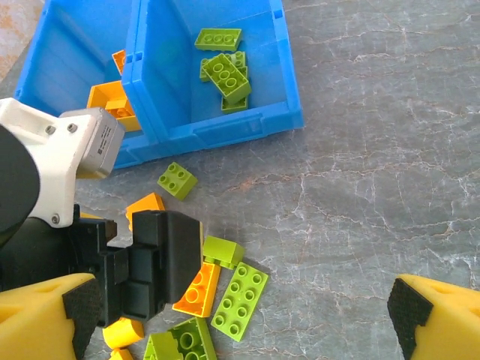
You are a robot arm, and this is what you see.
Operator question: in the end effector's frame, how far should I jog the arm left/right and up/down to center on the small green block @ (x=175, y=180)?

The in-plane displacement from the gripper axis to the small green block @ (x=175, y=180) amounts to 0.077 m left and 0.076 m down.

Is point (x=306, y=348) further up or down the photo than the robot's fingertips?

Point (x=306, y=348) is further down in the photo.

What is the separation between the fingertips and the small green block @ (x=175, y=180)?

Roughly 0.254 m.

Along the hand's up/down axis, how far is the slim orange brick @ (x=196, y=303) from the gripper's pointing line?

Just 0.154 m down.

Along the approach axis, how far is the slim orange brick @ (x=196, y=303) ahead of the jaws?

The slim orange brick @ (x=196, y=303) is 0.126 m ahead.

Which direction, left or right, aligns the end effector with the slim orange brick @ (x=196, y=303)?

Easy: left.

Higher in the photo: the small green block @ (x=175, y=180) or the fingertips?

The small green block @ (x=175, y=180) is higher in the photo.

